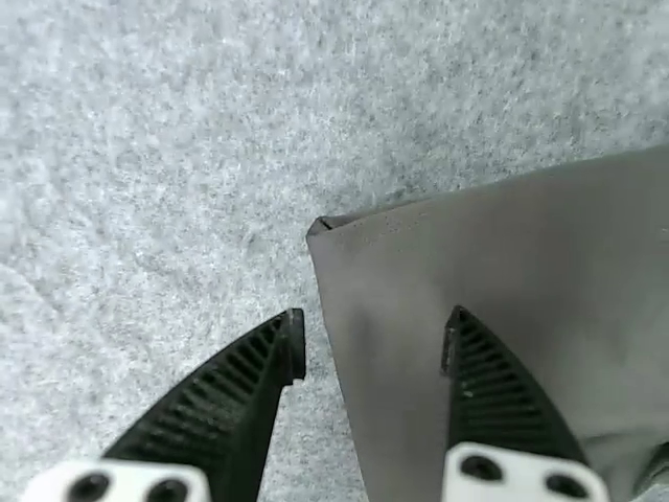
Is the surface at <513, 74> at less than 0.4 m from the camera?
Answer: Yes
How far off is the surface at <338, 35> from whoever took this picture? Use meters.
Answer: Around 0.147 m
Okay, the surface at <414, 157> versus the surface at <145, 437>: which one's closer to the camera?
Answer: The surface at <145, 437>
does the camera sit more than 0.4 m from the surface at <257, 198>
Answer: No
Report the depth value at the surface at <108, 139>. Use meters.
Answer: Around 0.165 m
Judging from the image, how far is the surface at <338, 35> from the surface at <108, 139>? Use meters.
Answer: Around 0.086 m
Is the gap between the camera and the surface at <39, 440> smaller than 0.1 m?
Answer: No
